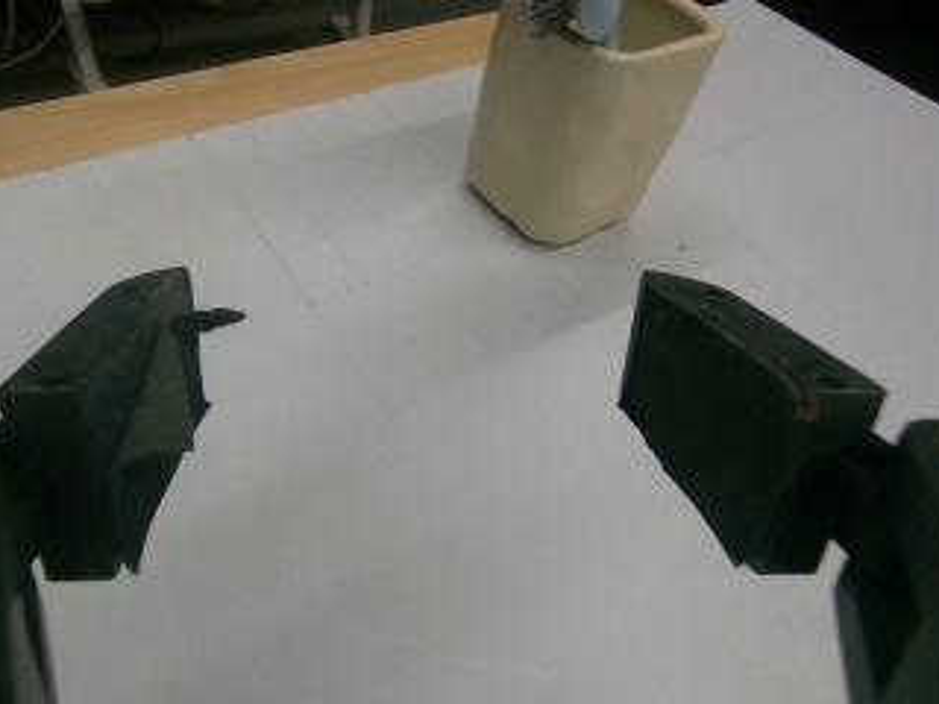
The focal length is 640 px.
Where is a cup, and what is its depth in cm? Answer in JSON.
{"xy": [588, 124], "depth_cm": 27.6}
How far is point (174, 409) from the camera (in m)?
0.095
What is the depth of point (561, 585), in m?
0.231
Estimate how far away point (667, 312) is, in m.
0.097
